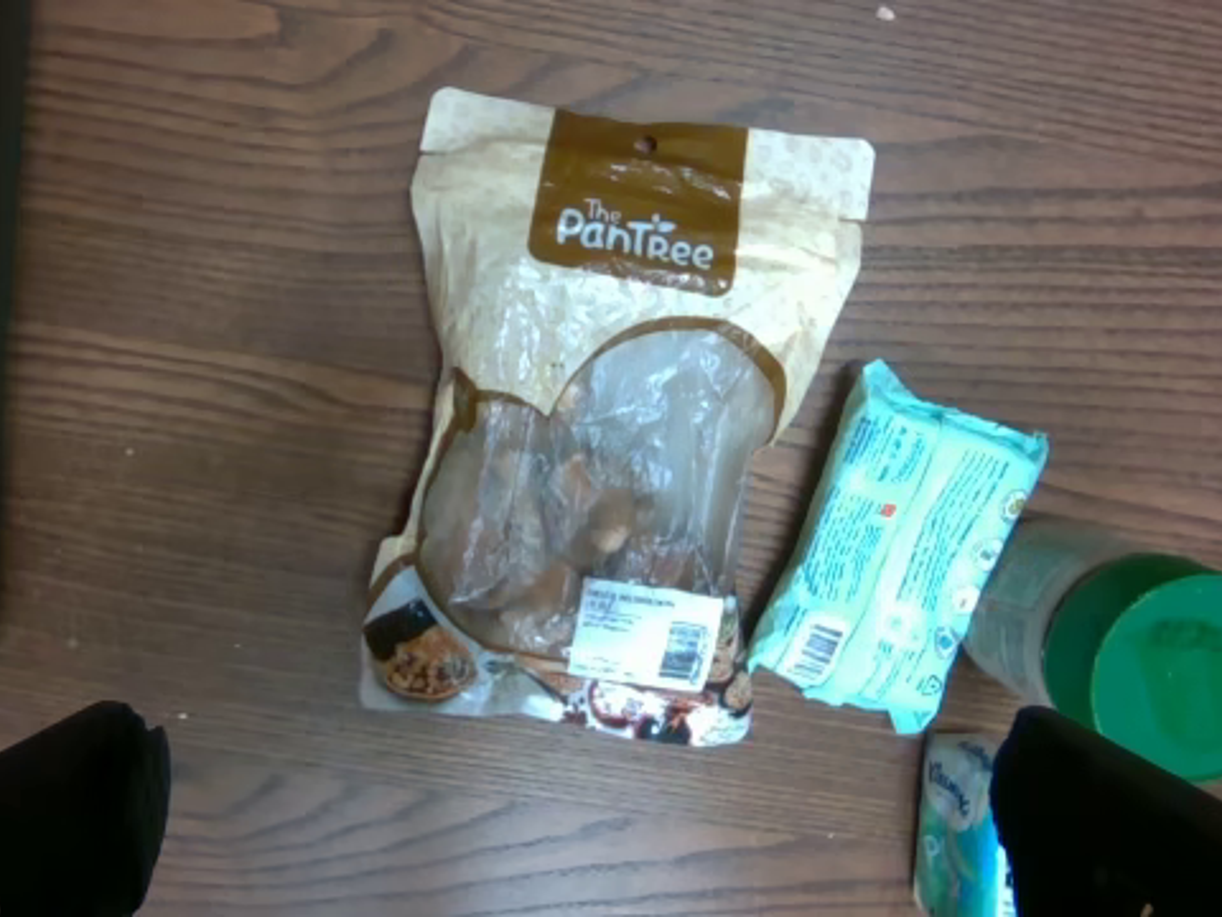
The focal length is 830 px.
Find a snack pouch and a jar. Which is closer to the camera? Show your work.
Snack pouch: at (642, 245), depth ≈ 27.8 cm
Jar: at (1123, 635), depth ≈ 24.2 cm
Comparison: 24.2 < 27.8
Answer: jar
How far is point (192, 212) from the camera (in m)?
0.299
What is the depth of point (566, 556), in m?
0.286
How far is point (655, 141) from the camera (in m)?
0.290
